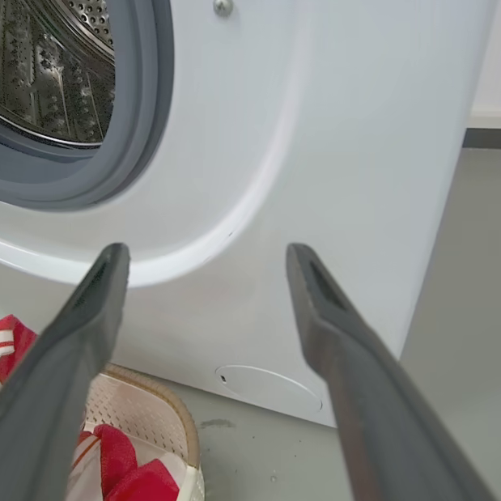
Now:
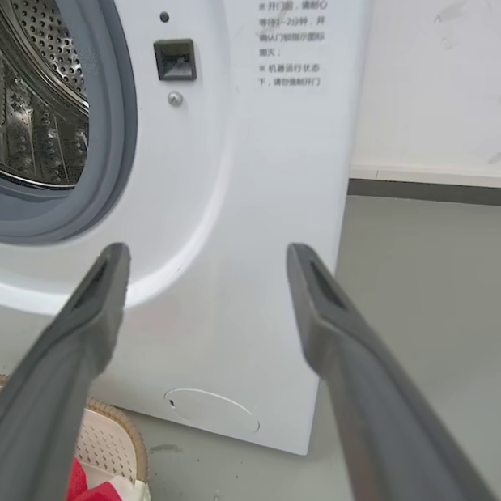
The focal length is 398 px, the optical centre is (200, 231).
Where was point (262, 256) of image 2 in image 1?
[338, 214]
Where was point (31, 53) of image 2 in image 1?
[59, 4]
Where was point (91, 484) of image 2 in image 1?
[141, 460]
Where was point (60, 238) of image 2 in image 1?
[92, 202]
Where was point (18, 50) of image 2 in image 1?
[44, 2]
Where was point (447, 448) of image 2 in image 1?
on the gripper
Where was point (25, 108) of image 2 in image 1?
[56, 66]
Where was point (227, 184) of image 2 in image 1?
[295, 120]
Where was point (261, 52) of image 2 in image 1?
out of view
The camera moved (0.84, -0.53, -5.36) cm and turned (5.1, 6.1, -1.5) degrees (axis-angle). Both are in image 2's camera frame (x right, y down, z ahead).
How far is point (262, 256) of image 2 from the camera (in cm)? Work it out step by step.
Same point in image 1: (338, 214)
Lens distortion: small
With the camera's turn undone = (338, 214) rotated by (-5.1, -6.1, 1.5) degrees = (292, 252)
Disparity in x = 292 - 262 = 30 px
Pixels from centre = 292 - 200 = 92 px
Depth = (focal length · move right - pixels from centre · move ahead) / disparity = (398 · 0.84 - 92 · (-5.36)) / 30 = (334.32 - (-493.12)) / 30 = 827.44 / 30 = 27.6 cm
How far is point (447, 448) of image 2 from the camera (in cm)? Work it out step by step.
Same point in image 1: it moves with the camera, so can't triangulate
Estimated depth ≈ 5.8 cm
